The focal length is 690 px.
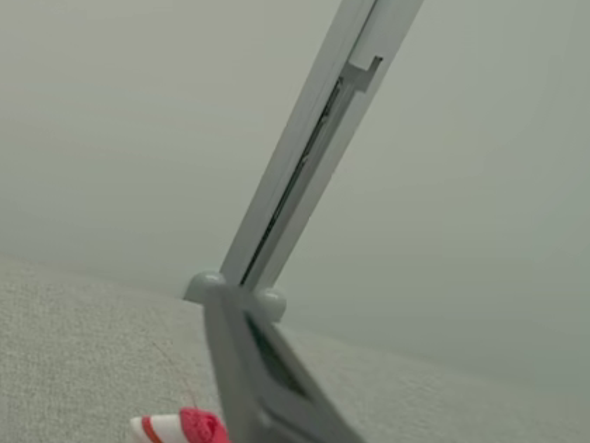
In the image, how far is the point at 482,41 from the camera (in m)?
0.726

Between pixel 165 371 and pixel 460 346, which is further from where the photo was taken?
pixel 460 346

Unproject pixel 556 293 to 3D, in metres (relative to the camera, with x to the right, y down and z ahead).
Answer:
(0.283, 0.084, 0.882)

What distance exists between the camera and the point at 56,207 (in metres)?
0.673

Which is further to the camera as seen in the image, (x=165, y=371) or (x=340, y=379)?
(x=340, y=379)

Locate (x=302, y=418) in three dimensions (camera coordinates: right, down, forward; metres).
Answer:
(0.001, 0.022, 0.080)

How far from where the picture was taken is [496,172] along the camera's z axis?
2.600ft

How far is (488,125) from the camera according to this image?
0.767 metres

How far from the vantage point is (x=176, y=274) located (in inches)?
29.35

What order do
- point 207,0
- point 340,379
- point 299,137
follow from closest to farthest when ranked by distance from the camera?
1. point 340,379
2. point 207,0
3. point 299,137

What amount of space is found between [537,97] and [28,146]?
1.640 feet

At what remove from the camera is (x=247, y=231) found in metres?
0.749

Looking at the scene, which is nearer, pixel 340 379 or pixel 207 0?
pixel 340 379

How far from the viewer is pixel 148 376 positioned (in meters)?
0.314

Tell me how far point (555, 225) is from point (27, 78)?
57.9 cm

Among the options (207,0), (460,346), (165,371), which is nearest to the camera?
(165,371)

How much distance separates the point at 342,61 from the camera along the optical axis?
0.699 meters

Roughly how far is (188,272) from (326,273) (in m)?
0.152

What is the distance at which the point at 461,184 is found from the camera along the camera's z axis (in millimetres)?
789

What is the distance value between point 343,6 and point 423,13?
0.248 feet

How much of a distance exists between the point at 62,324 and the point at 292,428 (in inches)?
10.76

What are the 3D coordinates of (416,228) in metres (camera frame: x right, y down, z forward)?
(0.122, 0.010, 0.798)

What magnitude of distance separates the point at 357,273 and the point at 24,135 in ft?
1.284
